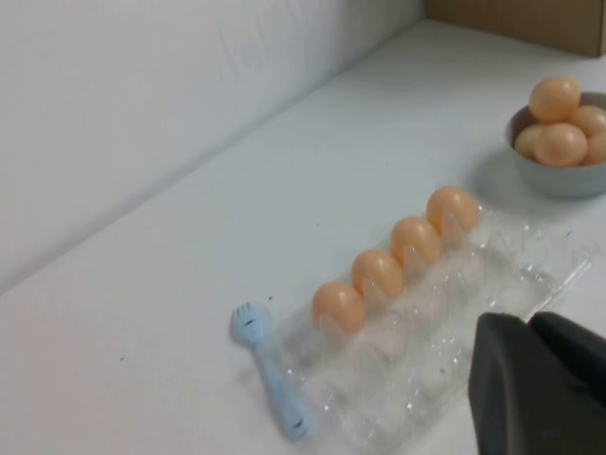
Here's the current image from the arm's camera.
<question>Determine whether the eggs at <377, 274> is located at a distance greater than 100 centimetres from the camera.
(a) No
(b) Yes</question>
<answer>(a)</answer>
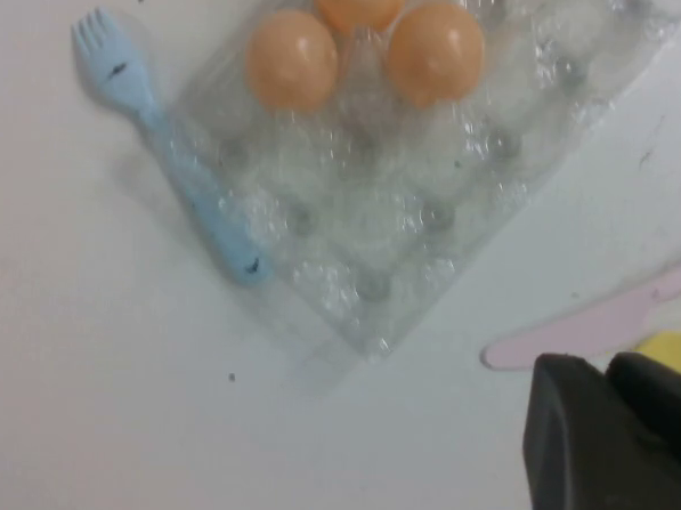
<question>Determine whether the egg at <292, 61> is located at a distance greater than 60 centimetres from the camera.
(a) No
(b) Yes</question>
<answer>(a)</answer>
